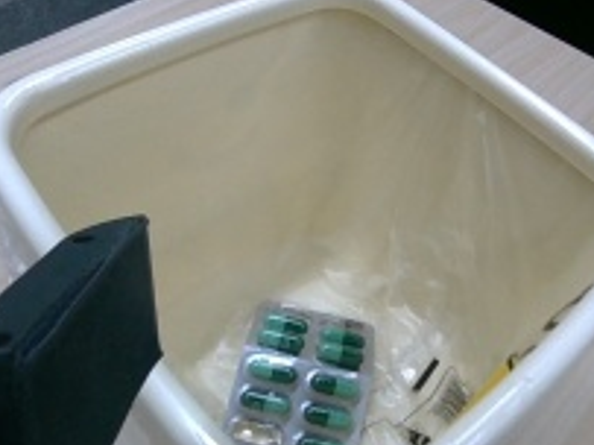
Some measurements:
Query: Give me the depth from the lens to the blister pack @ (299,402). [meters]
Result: ~0.273m
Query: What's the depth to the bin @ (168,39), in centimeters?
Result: ~21.0cm
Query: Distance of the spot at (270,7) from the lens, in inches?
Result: ~9.0in
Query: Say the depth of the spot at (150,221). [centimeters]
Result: ~25.9cm
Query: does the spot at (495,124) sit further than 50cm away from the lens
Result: nope
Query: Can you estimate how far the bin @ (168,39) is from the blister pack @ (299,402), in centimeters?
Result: ~15.6cm
